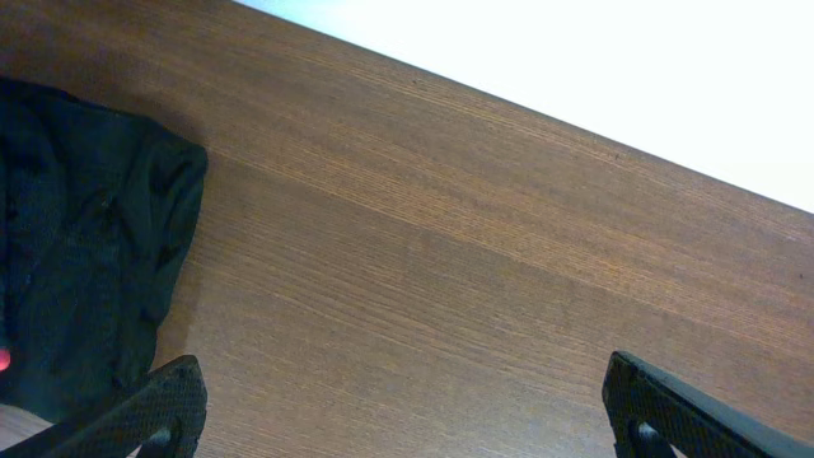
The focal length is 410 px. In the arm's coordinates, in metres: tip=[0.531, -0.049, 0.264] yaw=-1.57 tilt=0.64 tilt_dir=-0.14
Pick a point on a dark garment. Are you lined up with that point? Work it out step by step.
Dark garment: at (103, 176)
Spot straight below the gripper: (373, 323)
Error right in the picture ≈ -0.196 m
Error up in the picture ≈ 0.104 m
Picture right, in the arm's axes = (cos(yaw), sin(yaw)) = (cos(-1.57), sin(-1.57)) = (0.001, -1.000)
Picture up, in the arm's axes = (-sin(yaw), cos(yaw)) = (1.000, 0.001)
Move = error right × picture right + error up × picture up = -0.196 × (0.001, -1.000) + 0.104 × (1.000, 0.001) = (0.104, 0.196) m
Goal = tip + move = (0.531, -0.049) + (0.104, 0.196) = (0.635, 0.147) m
Distance to move = √(0.104² + 0.196²) = 0.222 m
Lined up (within 0.02 m)? 0.222 ≥ 0.02, so no
